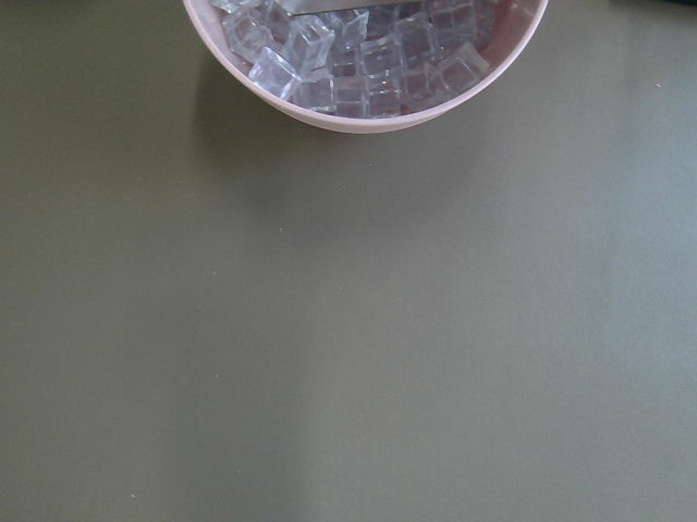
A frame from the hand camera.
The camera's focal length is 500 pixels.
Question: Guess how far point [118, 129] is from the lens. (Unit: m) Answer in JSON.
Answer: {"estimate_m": 0.346}

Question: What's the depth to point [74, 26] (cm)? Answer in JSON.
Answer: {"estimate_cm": 34.8}

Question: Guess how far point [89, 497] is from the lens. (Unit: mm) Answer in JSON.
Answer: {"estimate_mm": 334}

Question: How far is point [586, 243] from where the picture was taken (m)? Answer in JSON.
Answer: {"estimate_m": 0.351}

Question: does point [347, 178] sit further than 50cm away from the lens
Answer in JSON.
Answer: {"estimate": false}

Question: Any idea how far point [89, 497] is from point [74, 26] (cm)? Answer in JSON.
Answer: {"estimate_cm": 32.2}

